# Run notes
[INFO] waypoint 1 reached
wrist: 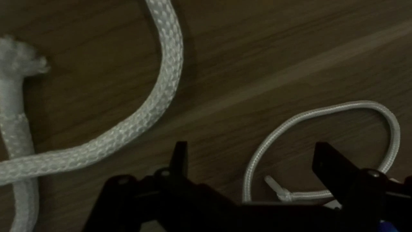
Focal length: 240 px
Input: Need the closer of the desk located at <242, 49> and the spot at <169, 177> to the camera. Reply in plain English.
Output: That would be the spot at <169, 177>.
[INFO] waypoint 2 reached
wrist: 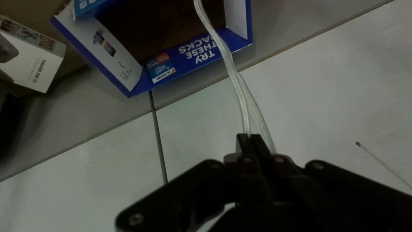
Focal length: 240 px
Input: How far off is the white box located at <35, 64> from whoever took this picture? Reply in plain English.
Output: About 51.0cm.
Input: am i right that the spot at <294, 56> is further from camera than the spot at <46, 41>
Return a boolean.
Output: false
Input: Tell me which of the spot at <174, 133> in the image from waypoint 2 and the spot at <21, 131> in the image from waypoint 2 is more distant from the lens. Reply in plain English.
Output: The spot at <21, 131> in the image from waypoint 2, by depth.
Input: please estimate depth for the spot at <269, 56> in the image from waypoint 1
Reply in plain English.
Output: Estimated at 17.4cm.
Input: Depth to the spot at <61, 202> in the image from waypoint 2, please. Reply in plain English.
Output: Somewhere near 40.0cm.
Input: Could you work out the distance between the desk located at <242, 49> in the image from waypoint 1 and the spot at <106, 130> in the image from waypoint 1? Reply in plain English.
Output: It's about 11.3cm.
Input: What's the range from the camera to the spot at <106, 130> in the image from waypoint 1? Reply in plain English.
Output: About 16.8cm.
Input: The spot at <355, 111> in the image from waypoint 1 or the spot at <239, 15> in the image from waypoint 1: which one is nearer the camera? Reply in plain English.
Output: Pretty sure it's the spot at <239, 15> in the image from waypoint 1.
